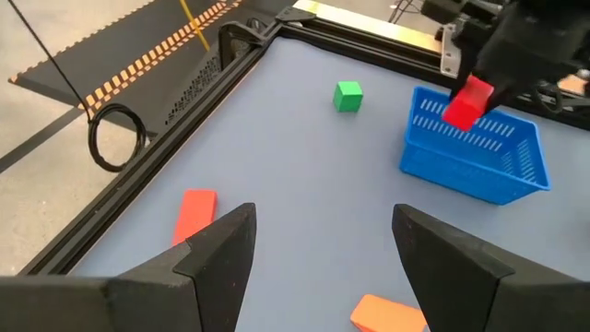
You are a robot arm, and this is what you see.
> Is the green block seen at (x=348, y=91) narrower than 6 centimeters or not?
yes
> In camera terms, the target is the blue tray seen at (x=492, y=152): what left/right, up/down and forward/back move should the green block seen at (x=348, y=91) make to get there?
right 19.2 centimeters, down 8.3 centimeters, back 0.7 centimeters
